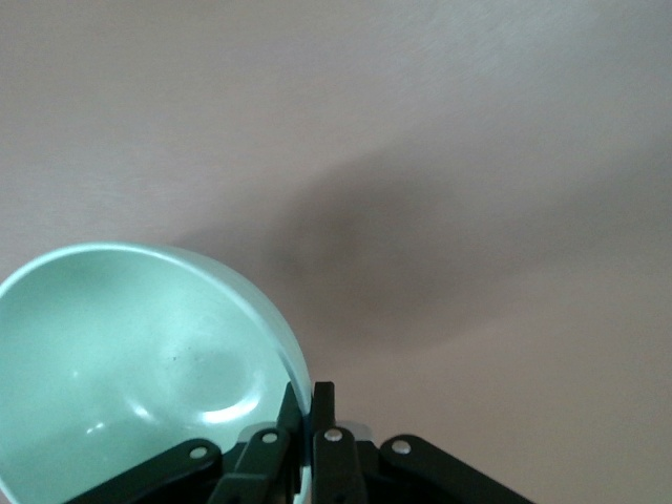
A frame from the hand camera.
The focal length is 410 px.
range to pixel 289,389: 5.9 inches
pixel 131,379–pixel 226,348 distance: 1.8 inches
viewer distance to pixel 131,379: 7.4 inches
camera-to-pixel 315,159 distance: 10.2 inches
